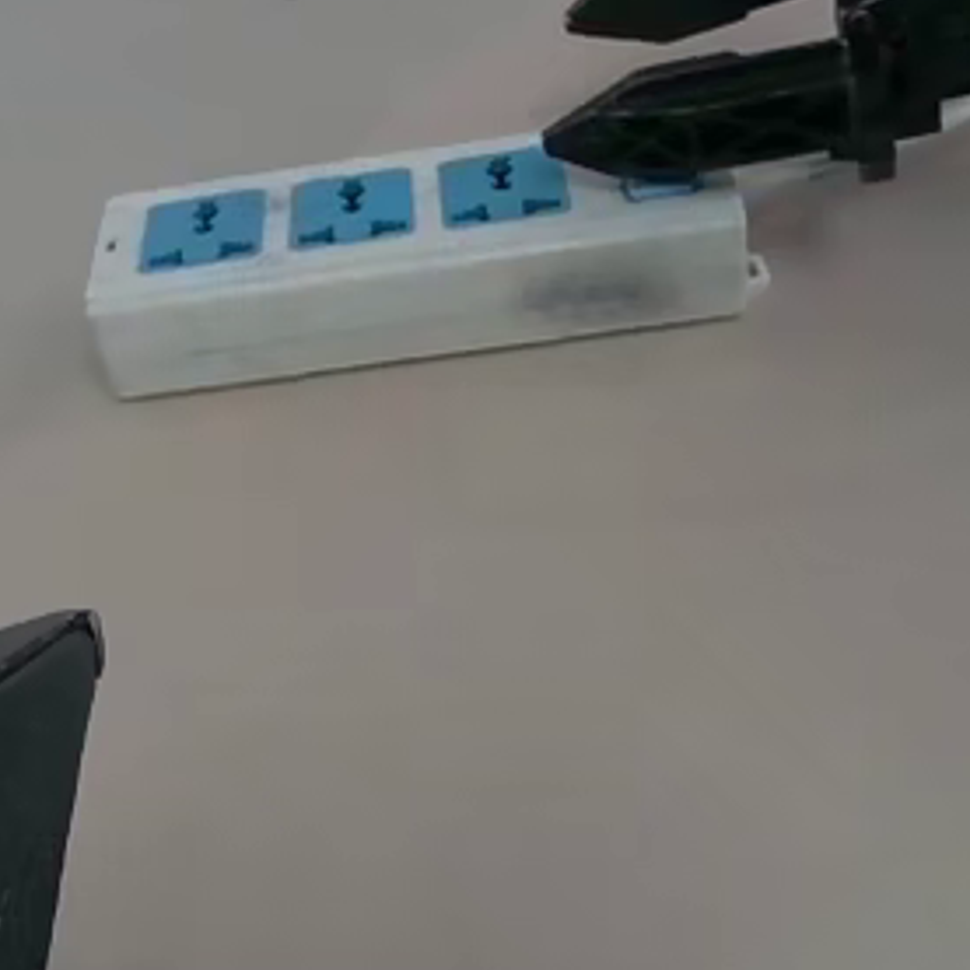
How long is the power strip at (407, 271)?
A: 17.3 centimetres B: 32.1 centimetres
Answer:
A: 17.3 centimetres
